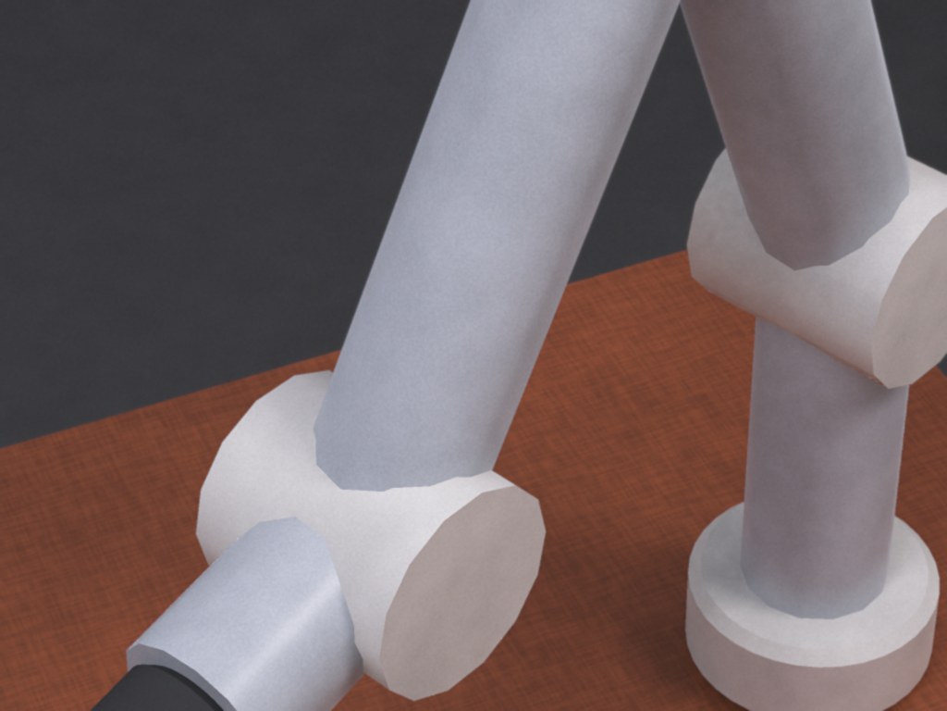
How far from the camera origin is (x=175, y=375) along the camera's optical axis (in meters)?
2.495

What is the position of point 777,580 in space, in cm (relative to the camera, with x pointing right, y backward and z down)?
(9.8, -89.7, 7.3)

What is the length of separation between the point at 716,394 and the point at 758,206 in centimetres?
25.6

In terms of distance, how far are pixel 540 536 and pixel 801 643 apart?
0.597ft

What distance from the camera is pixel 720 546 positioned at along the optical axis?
3.045 feet

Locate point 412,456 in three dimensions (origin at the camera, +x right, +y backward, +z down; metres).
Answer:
(-0.015, -0.706, 0.026)

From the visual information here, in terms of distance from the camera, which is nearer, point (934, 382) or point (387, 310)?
point (387, 310)

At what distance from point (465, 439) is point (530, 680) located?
24.1cm

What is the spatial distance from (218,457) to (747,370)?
36.1 centimetres

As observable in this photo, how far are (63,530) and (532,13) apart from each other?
15.47 inches

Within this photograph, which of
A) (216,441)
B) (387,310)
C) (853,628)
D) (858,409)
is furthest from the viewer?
(216,441)

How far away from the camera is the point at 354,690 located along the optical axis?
92.9 centimetres

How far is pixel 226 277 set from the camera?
102.39 inches

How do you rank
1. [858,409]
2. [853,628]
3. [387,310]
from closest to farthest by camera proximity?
[387,310], [858,409], [853,628]

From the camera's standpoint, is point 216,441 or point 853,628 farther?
point 216,441

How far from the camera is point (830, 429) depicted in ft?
2.784

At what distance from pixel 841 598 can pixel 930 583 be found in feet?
0.121

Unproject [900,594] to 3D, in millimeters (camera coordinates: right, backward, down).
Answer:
(140, -910, 78)

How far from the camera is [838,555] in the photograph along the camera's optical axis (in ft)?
2.897

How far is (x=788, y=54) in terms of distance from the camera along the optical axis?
722 mm

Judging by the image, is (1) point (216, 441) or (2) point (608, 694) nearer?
(2) point (608, 694)

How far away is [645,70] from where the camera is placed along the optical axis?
0.676 meters

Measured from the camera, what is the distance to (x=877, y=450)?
85.9 cm
